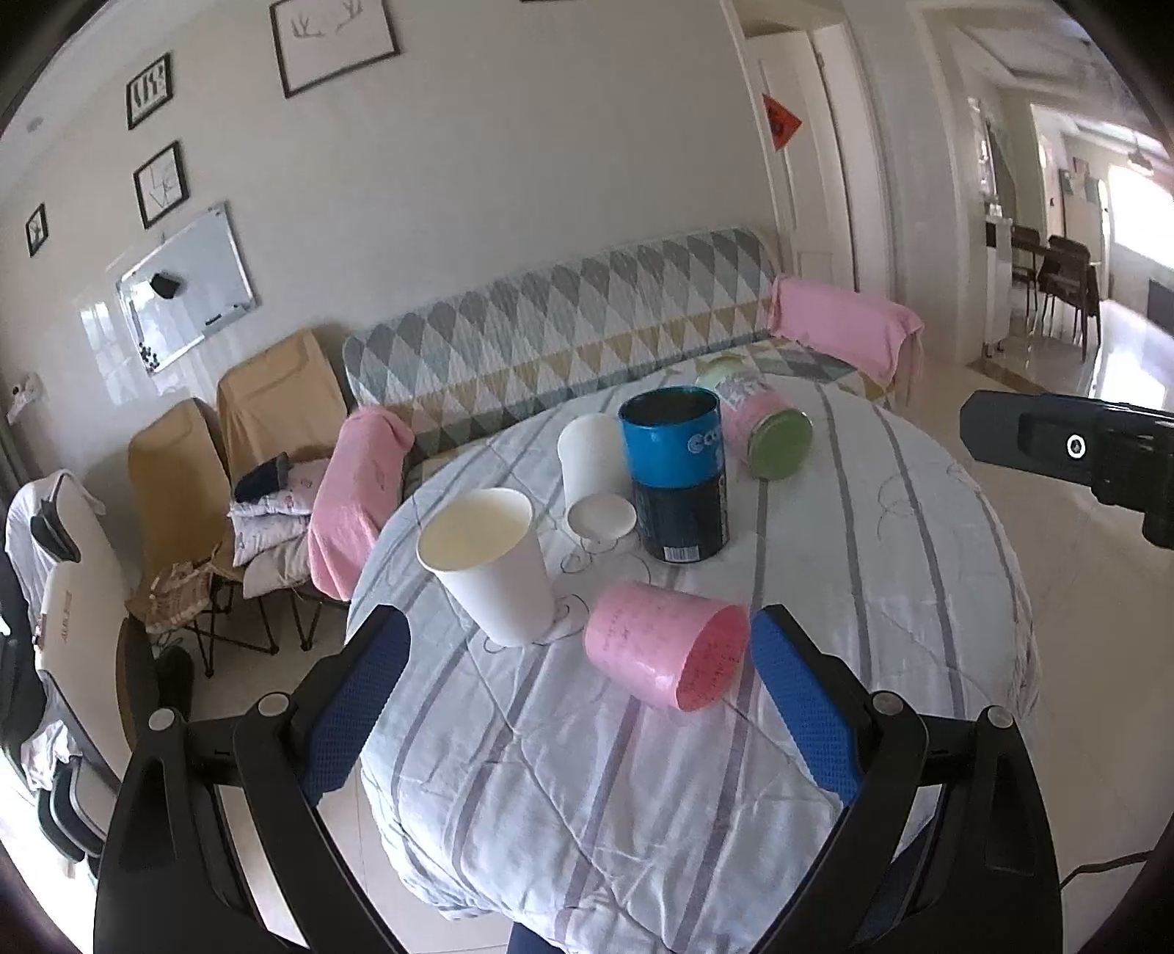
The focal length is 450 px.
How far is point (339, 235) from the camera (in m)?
1.193
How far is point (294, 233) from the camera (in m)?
1.134
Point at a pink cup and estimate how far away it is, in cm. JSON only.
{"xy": [670, 647], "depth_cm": 19.5}
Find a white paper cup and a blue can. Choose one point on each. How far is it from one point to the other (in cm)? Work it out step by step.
White paper cup: pixel (499, 597), depth ≈ 24.8 cm
Blue can: pixel (670, 425), depth ≈ 25.4 cm
Offset across the image ≈ 13.8 cm
Depth offset = 25.4 - 24.8 = 0.6 cm
Straight-line distance = √(offset across the image² + depth offset²) = √(13.8² + 0.6²) = 13.8 cm
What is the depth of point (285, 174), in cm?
101.6
